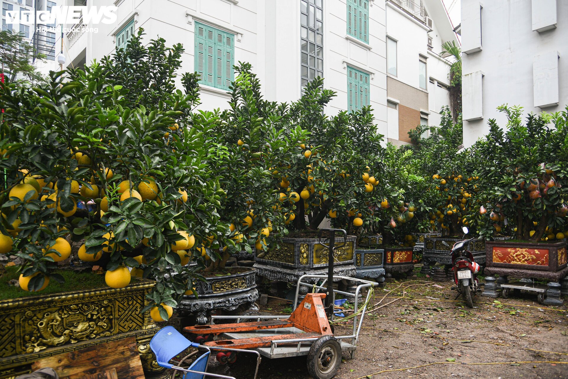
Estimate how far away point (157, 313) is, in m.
2.67
